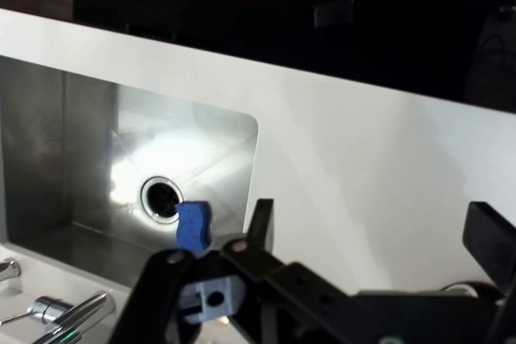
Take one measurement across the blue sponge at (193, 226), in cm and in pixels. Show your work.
Real size ≈ 7.2 cm
Opposite edges: (178, 226), (208, 226)
Apparent size = 208 - 178 = 30 px
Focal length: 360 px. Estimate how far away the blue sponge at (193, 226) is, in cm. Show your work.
Depth = focal length * real size / apparent size = 360 * 7.2 / 30 = 86.4 cm
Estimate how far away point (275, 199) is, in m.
0.583
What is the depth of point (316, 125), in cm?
53.4
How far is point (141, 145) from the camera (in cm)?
83.0
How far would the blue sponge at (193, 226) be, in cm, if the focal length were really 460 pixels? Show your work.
Depth = focal length * real size / apparent size = 460 * 7.2 / 30 = 110.4 cm
